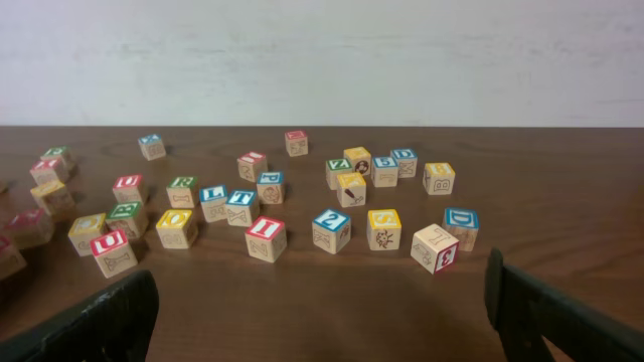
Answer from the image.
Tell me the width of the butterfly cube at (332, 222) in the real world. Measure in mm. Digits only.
42
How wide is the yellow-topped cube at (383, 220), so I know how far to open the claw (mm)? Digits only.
33
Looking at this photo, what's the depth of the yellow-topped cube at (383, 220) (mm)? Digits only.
328
